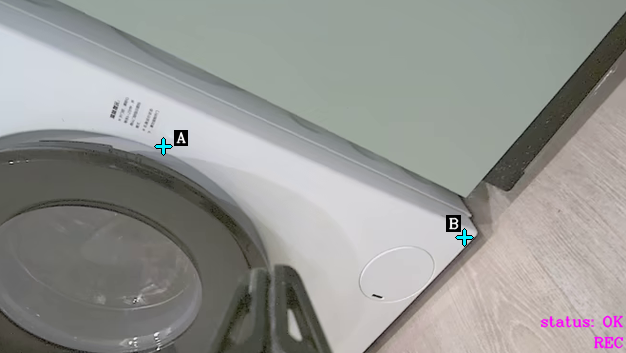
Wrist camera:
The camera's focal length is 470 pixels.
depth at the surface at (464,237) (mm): 712
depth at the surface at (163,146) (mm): 532
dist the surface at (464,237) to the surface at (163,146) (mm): 455
